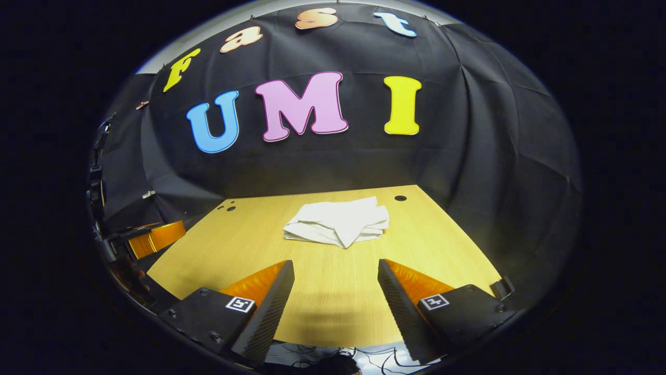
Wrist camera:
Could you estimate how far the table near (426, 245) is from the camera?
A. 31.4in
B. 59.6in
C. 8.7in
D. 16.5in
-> D
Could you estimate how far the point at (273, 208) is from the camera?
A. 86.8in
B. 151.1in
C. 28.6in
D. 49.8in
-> C
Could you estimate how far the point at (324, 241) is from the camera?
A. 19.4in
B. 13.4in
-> A
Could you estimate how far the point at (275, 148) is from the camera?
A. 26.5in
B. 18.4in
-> A
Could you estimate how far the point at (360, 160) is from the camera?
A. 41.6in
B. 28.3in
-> B
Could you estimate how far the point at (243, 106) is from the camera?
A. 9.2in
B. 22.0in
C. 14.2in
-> B
